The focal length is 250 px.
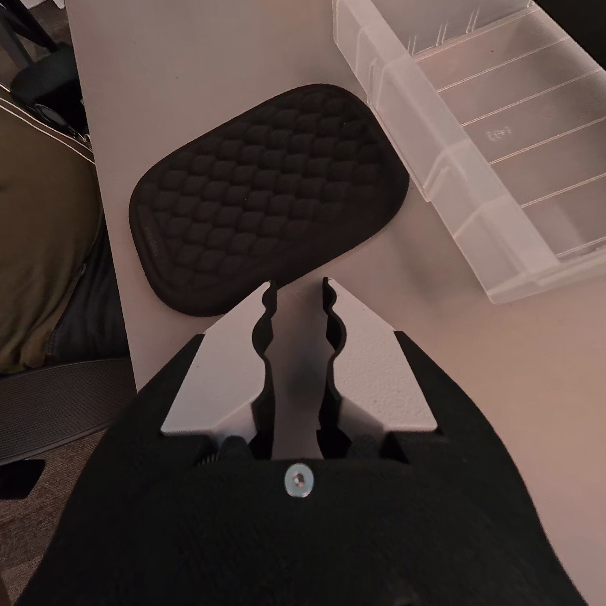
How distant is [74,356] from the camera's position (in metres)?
0.313

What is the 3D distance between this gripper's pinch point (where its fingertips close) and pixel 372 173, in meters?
0.082

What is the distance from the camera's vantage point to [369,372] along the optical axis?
0.079m

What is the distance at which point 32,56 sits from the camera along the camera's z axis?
1.517m

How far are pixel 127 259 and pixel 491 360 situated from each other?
24.2 centimetres

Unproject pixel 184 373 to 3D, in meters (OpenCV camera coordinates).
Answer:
(-0.037, 0.022, 0.079)

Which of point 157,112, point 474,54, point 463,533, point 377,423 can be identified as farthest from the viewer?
point 157,112

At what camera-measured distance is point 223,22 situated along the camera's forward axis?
0.778 feet

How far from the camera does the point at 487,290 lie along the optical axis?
12.0 cm

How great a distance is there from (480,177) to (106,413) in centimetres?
37.1

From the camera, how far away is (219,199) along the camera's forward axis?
0.167 m

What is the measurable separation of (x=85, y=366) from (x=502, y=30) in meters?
0.486

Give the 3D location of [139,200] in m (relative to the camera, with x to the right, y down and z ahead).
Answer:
(-0.113, -0.071, 0.176)

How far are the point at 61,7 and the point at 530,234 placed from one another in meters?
2.964

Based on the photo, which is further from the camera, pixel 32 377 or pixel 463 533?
pixel 32 377

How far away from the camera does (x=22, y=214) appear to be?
267mm

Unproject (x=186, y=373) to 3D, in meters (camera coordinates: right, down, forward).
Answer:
(-0.036, 0.022, 0.079)

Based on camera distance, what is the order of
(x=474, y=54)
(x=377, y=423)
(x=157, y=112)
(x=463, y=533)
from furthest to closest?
(x=157, y=112), (x=474, y=54), (x=377, y=423), (x=463, y=533)

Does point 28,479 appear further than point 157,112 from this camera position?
Yes

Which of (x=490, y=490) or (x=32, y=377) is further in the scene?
(x=32, y=377)

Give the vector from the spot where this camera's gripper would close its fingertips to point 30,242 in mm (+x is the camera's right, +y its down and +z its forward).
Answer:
(-291, -53, 120)

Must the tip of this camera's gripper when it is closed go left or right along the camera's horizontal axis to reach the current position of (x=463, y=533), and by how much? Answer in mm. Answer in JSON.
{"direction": "right", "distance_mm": 29}

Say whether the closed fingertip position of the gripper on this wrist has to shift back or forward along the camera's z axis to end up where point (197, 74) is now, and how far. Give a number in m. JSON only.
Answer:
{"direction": "forward", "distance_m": 0.071}

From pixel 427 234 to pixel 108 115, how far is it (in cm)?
28.9

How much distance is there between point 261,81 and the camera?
0.211 m

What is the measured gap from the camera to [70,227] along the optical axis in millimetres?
301

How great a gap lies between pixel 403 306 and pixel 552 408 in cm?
8.5
